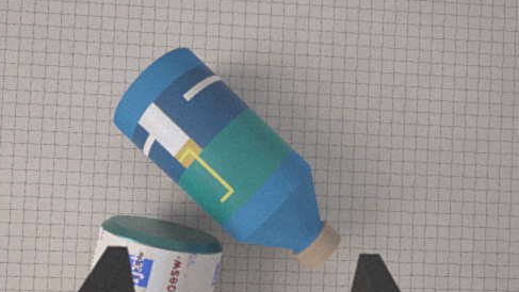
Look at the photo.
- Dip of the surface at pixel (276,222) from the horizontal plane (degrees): 38°
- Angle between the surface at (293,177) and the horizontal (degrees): 31°
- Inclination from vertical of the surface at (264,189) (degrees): 89°
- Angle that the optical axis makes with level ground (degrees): 82°
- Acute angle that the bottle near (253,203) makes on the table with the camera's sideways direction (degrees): 43°
